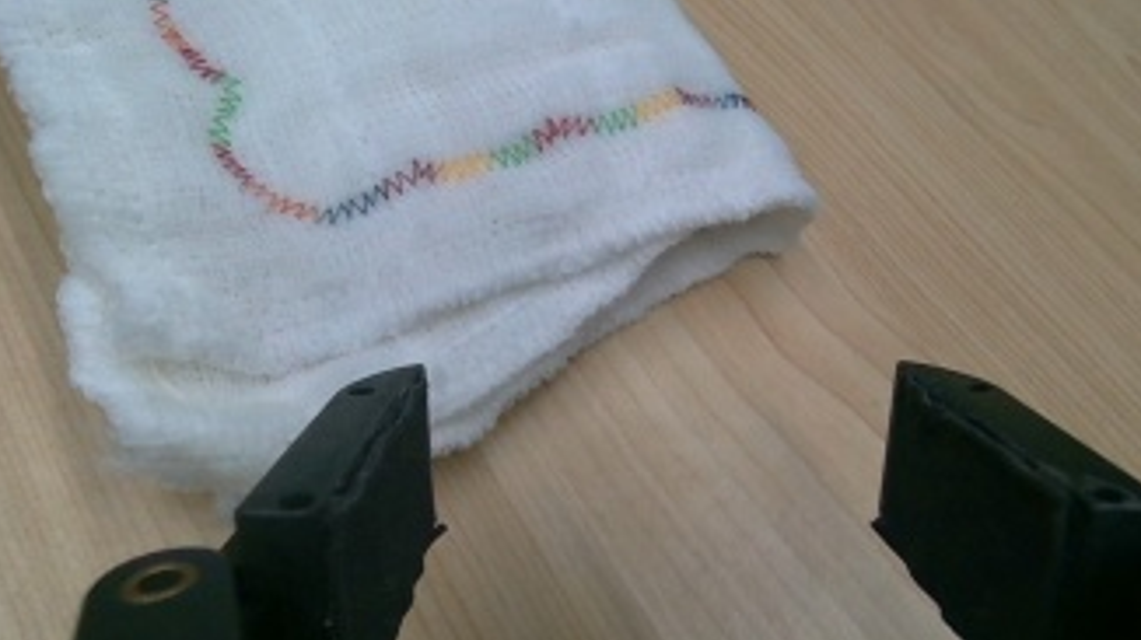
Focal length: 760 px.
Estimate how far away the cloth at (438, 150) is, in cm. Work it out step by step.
Real span ≈ 12.9 cm
Endpoints: (59, 225), (739, 91)
Apparent span = √((739 - 59)² + (225 - 91)²) = 693 px
Depth = focal length × real span / apparent span = 760 × 12.9 / 693 = 14.1 cm
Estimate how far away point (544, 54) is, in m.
0.15
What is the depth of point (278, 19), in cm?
14.6
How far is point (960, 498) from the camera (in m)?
0.08
